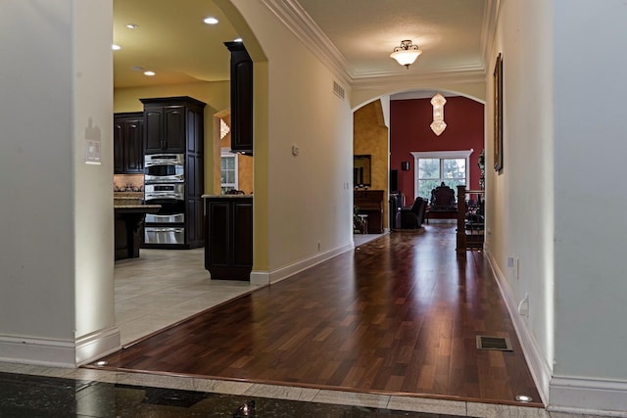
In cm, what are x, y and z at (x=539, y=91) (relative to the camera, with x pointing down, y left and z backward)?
(-55, -106, -239)

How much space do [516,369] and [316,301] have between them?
82.4 inches

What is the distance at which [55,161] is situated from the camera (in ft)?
8.61

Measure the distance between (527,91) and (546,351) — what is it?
145cm

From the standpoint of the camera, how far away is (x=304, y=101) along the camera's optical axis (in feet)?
21.2

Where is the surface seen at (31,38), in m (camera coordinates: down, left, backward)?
(-0.90, 1.48, -2.67)

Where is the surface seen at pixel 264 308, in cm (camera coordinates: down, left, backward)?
(80, 39, -405)

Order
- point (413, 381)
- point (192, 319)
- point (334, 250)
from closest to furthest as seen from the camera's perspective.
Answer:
point (413, 381)
point (192, 319)
point (334, 250)

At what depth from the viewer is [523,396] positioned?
216 centimetres

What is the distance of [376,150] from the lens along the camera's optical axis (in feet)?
44.0

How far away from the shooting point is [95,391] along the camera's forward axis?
2.27 m

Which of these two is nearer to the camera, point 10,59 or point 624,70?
point 624,70

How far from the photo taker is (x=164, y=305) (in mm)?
4164

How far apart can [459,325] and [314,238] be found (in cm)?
359

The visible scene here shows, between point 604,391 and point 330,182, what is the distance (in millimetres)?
6035

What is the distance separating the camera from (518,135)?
338cm

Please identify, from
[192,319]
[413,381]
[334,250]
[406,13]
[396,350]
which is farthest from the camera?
[334,250]

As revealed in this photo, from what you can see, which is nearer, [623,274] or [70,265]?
[623,274]

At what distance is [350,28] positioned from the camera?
261 inches

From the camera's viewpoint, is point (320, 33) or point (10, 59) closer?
point (10, 59)

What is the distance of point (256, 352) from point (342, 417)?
0.98 meters

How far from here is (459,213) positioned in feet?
26.7

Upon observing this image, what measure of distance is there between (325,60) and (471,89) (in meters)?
2.89
